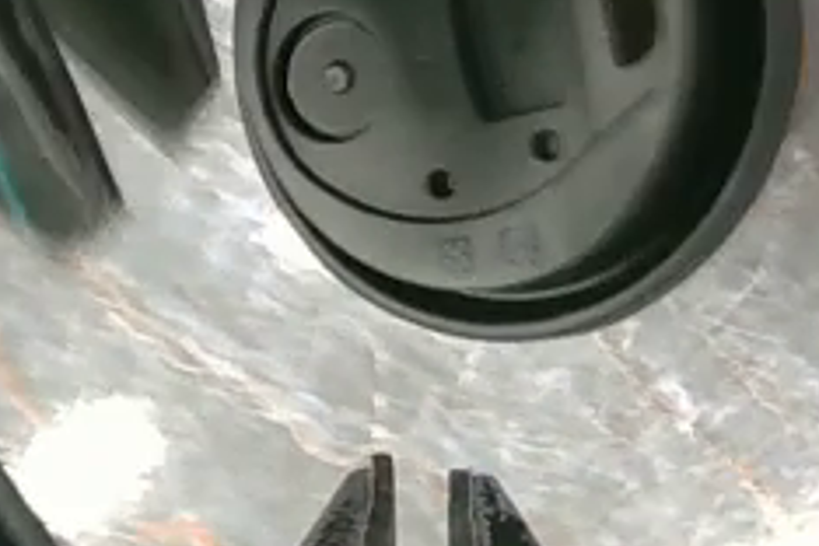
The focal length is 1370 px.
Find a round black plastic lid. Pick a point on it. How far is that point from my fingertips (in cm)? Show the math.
Where the fingertips would meet: pixel (420, 506), depth ≈ 14.9 cm
Round black plastic lid: pixel (519, 5), depth ≈ 18.8 cm
Ahead = object depth − fingertip depth = 18.8 − 14.9 = 3.9 cm
Right of the fingertips ≈ 1.3 cm
Down from the fingertips ≈ -6.3 cm
Straight-line distance = √(ahead² + right² + down²) = √(3.9² + 1.3² + (-6.3)²) = 7.5 cm
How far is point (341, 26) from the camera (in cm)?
20.1
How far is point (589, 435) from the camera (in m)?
0.304
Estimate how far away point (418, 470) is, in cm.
32.3
